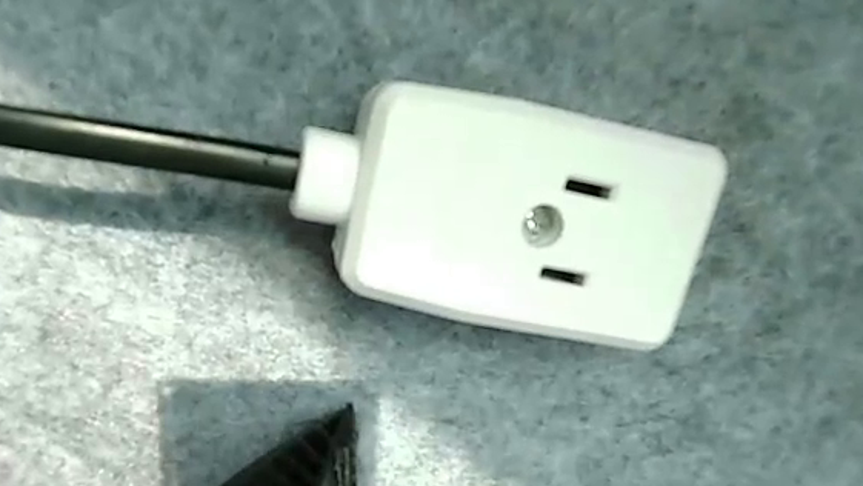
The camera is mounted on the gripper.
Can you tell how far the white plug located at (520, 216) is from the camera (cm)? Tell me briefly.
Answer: From the lens, the white plug located at (520, 216) is about 9 cm away.
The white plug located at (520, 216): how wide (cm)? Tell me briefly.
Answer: The span of the white plug located at (520, 216) from edge to edge is 3 cm.
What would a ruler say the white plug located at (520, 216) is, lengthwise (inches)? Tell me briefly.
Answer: From one end to the other, the white plug located at (520, 216) is roughly 2 in.
